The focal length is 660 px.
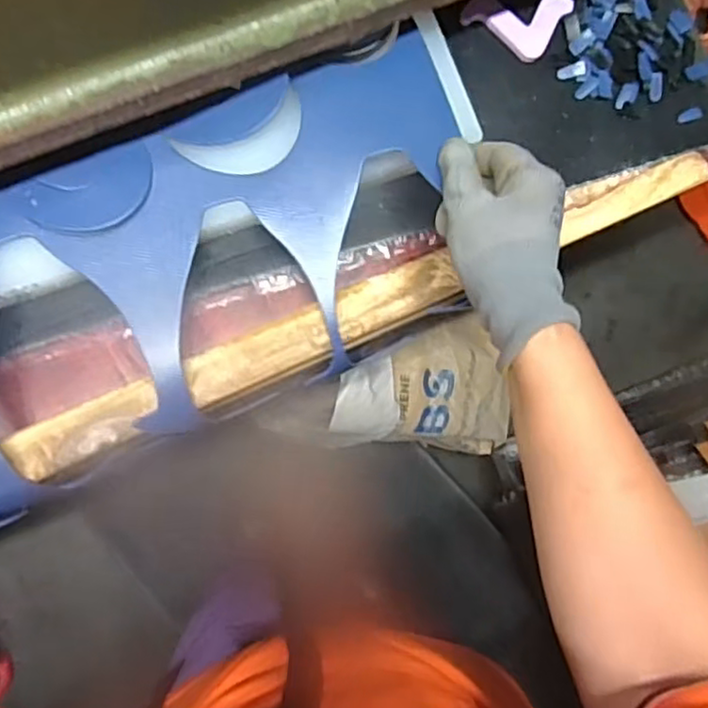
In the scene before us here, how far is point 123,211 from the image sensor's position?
0.410 m

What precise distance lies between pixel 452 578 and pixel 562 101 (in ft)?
3.052

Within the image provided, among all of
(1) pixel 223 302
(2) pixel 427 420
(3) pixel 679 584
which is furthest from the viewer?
(2) pixel 427 420

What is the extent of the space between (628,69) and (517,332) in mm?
262

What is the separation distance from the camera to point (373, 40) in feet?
1.417

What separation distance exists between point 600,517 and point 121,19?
34.9 centimetres

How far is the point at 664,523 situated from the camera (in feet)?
1.106

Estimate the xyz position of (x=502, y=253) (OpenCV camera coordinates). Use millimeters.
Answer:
(81, -56, 361)

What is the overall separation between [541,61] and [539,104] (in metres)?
0.033

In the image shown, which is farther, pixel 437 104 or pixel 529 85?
pixel 529 85

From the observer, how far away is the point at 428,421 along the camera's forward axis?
1.030 metres

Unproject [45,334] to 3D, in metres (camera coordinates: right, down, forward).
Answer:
(-0.204, -0.014, 0.438)

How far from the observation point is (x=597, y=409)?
13.72 inches

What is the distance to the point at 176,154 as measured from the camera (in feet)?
1.362

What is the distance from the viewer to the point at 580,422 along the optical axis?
349mm

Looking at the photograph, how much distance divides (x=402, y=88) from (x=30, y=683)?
129.0 centimetres

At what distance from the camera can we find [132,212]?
41.1 cm

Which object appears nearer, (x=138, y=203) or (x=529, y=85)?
(x=138, y=203)

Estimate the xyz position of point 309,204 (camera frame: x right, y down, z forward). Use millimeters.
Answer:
(-29, -97, 422)

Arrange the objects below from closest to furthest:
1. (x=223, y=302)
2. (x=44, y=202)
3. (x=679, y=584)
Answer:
(x=679, y=584) → (x=44, y=202) → (x=223, y=302)

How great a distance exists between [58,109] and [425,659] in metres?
0.418

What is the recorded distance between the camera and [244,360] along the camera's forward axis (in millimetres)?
427

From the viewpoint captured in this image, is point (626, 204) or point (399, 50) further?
point (626, 204)
